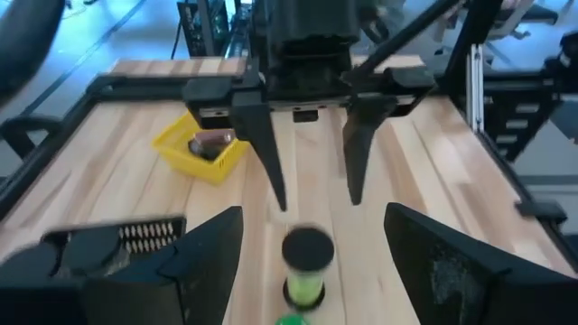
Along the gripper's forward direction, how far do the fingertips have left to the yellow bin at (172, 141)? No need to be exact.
The yellow bin at (172, 141): 0.34 metres.
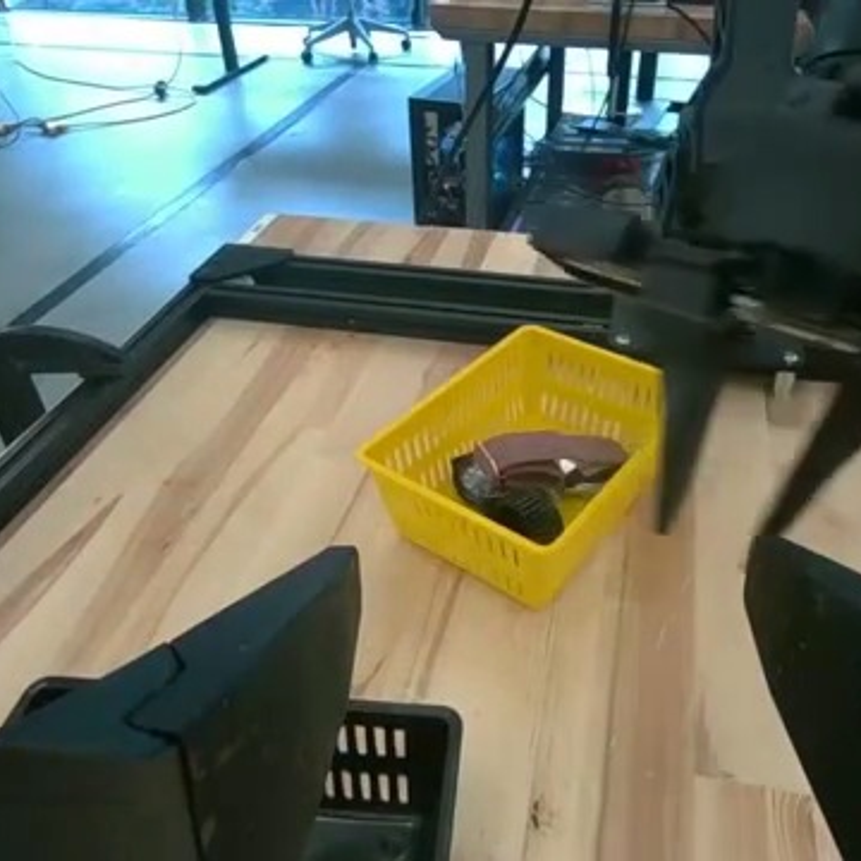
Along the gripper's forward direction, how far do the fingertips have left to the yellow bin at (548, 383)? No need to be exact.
The yellow bin at (548, 383): 0.35 metres.
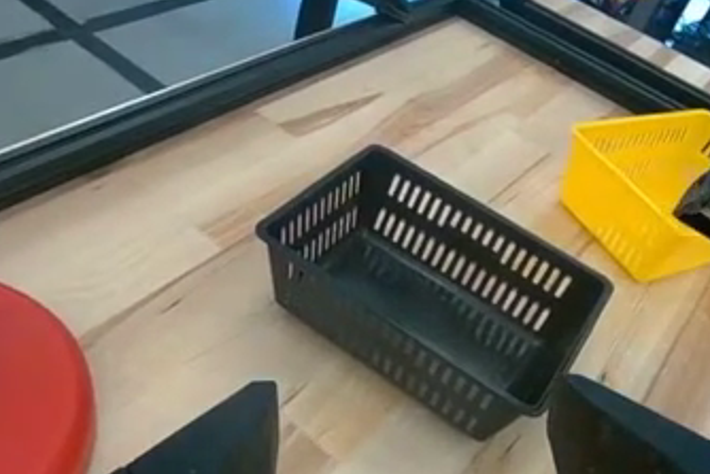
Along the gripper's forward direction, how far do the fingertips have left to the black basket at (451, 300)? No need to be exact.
The black basket at (451, 300): 0.27 metres.
